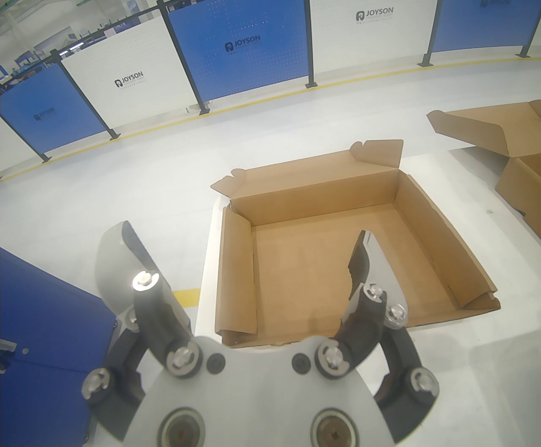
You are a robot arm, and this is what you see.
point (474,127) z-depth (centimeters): 37.4
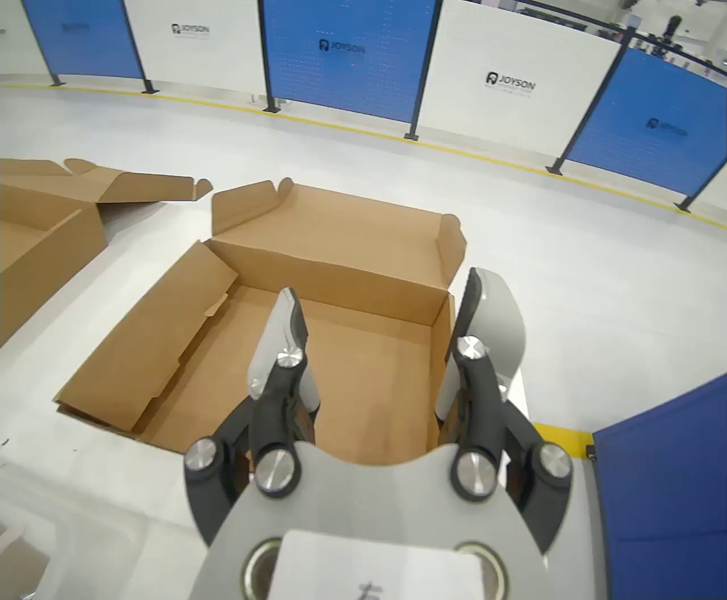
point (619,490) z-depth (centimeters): 67.8
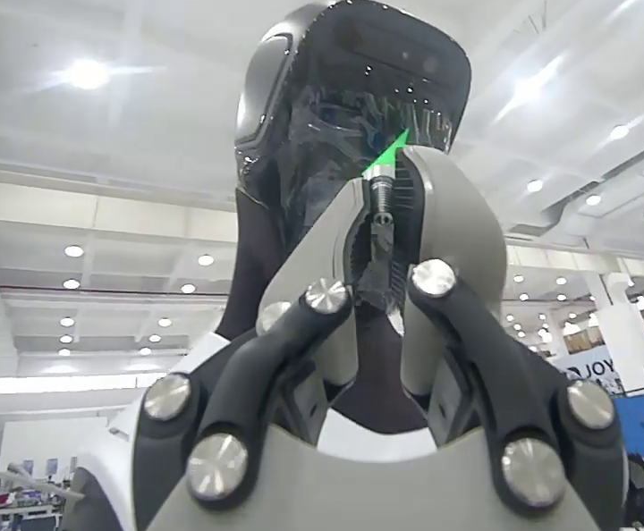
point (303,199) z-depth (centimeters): 29.0
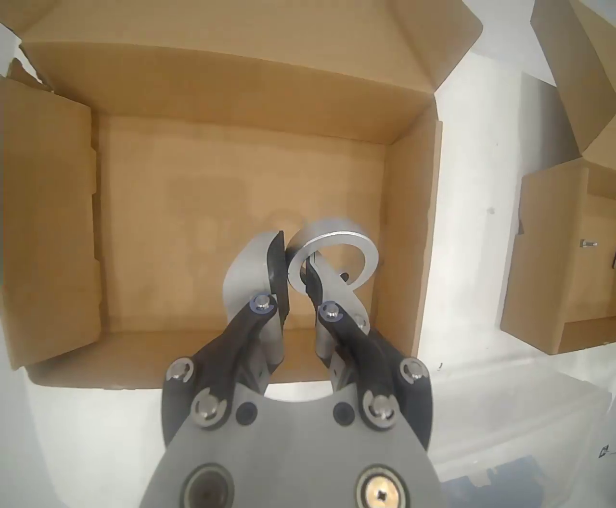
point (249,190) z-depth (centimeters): 22.7
